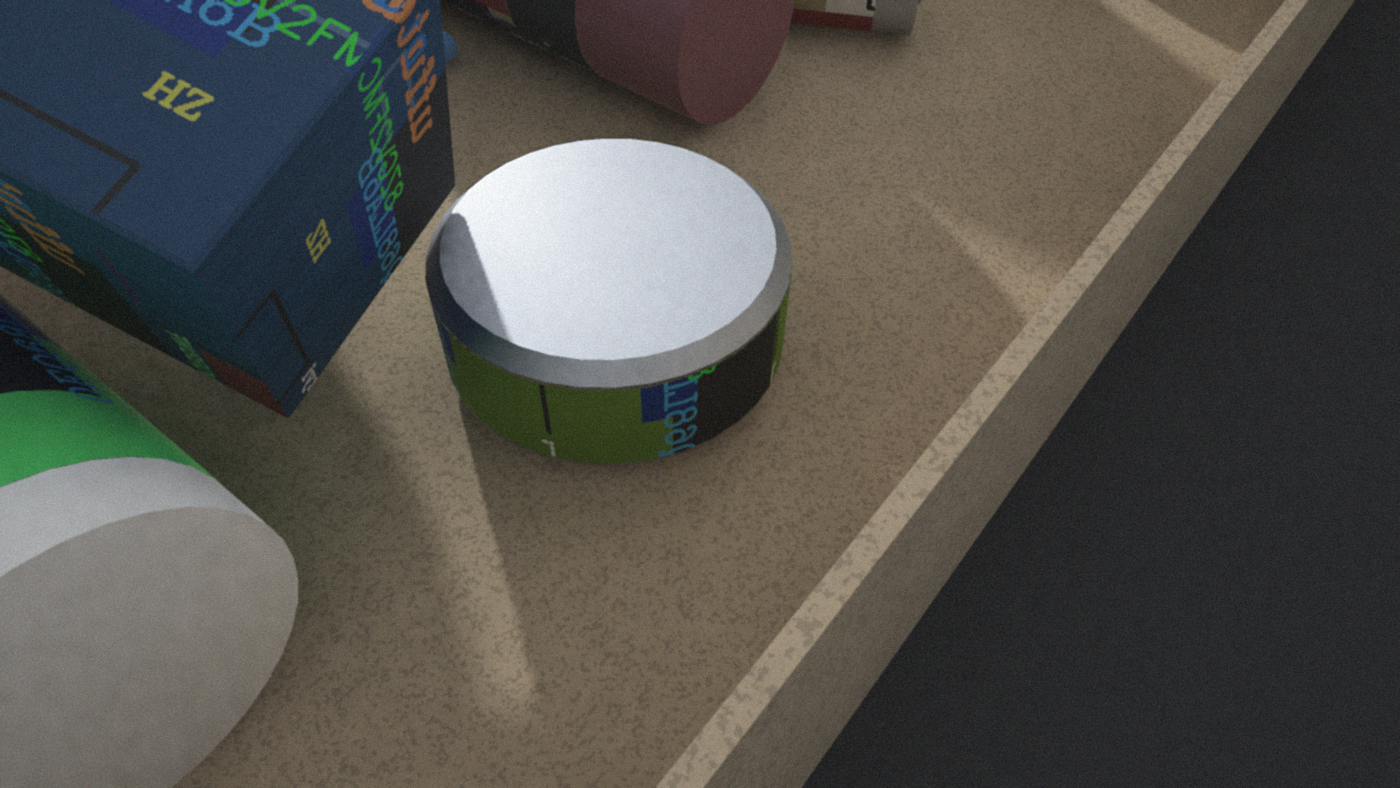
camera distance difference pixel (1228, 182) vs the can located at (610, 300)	0.094 m
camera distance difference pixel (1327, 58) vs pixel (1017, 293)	0.088 m
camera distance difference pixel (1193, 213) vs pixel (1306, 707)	0.067 m
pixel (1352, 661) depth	0.200 m
